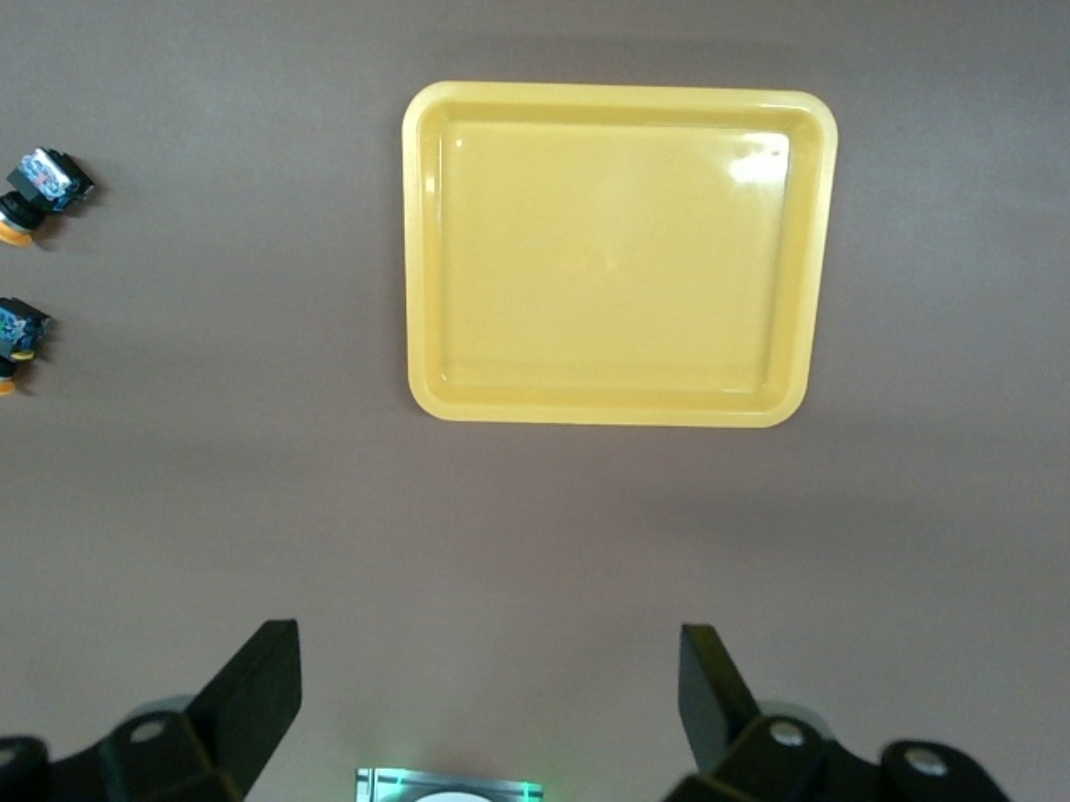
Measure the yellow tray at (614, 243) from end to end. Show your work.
Actual span ≈ 33.0 cm
Edge pixels: (407, 249), (821, 260)
Apparent span = √((821 - 407)² + (260 - 249)²) = 414 px
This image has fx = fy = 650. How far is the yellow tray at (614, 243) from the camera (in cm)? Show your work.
Depth = focal length · actual span / apparent span = 650 · 33.0 / 414 = 51.8 cm
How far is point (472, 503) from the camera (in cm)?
59.3
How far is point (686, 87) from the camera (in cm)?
48.6
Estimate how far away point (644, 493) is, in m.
0.59
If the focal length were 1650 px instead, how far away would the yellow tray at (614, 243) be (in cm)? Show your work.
Depth = focal length · actual span / apparent span = 1650 · 33.0 / 414 = 131.5 cm
